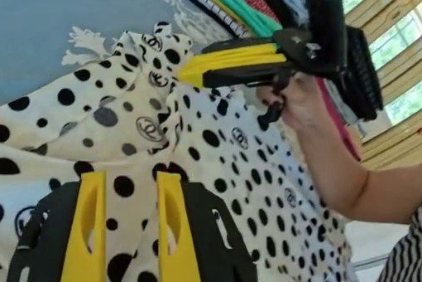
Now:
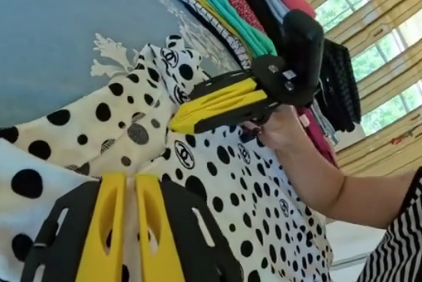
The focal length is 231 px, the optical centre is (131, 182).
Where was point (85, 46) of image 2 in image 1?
[60, 38]
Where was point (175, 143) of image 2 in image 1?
[146, 126]
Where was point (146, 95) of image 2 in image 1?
[119, 79]
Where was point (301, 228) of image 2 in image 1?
[312, 221]
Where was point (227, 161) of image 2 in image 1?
[215, 144]
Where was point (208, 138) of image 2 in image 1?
[193, 122]
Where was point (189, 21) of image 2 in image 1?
[187, 9]
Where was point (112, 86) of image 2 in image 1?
[78, 72]
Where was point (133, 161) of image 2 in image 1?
[96, 142]
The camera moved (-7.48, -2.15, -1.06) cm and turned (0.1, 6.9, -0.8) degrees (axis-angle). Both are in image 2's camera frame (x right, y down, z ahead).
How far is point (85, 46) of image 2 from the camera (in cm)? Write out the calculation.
Match in image 1: (60, 38)
Lens distortion: too large to triangulate
Depth by eye ≈ 30.3 cm
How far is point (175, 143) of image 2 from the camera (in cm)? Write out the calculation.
Match in image 1: (146, 126)
Lens distortion: small
Without the rotation = (146, 126) rotated by (-0.1, -6.9, 0.8) degrees = (119, 126)
Parallax in x = 119 - 175 = -56 px
Pixels from centre = 119 - 131 = -12 px
Depth = (focal length × move right - pixels from centre × move ahead) / parallax = (231 × (-7.48) - (-12) × (-1.06)) / (-56) = (-1727.88 - 12.72) / (-56) = -1740.6 / (-56) = 31.1 cm
